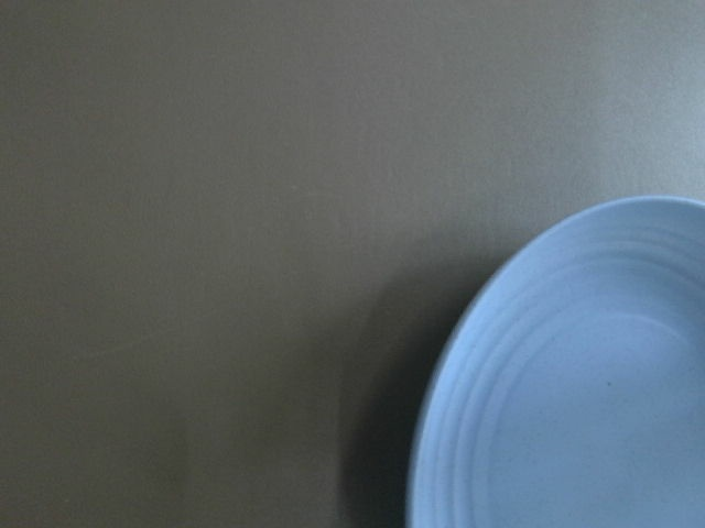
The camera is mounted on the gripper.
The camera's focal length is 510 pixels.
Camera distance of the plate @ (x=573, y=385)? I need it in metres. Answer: about 0.210 m
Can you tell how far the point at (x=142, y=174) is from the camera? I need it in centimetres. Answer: about 17.2 cm
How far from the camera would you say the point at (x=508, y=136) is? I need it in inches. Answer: about 8.6 in
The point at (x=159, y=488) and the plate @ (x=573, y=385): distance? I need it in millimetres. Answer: about 160 mm
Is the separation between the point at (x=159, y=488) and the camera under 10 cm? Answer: no
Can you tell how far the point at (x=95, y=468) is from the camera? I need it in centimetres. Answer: about 15.8 cm
